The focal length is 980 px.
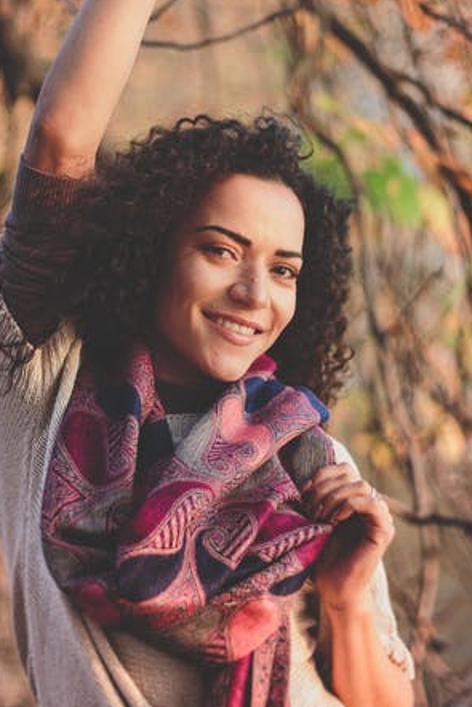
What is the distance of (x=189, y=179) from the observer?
1163 mm

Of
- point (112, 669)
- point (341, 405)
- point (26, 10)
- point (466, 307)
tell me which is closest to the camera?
point (112, 669)

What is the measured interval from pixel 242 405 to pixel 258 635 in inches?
10.0

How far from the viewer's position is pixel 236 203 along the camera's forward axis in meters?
1.14

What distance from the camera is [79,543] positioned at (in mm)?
1047

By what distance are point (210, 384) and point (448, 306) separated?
3.91ft

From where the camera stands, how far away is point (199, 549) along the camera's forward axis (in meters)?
1.04

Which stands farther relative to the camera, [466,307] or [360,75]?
[360,75]

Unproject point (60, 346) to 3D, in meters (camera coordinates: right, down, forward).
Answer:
(-0.20, -0.01, 1.14)

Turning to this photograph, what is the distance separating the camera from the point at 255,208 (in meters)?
1.14

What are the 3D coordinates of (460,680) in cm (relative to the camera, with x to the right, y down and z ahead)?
(52, 75, 230)

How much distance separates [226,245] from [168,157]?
136 mm

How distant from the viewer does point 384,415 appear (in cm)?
243

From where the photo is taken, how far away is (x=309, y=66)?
2.33m

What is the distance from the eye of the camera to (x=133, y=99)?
27.9 ft

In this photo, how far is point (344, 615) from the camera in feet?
3.78

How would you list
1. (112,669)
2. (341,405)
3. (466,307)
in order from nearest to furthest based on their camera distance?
1. (112,669)
2. (466,307)
3. (341,405)

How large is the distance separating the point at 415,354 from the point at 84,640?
1.49m

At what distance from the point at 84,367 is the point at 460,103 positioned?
1.56m

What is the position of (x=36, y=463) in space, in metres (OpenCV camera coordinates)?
(-0.22, 0.12, 1.09)

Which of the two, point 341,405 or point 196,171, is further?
point 341,405

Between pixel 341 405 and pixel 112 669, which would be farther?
pixel 341 405

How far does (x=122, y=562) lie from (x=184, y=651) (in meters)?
0.14
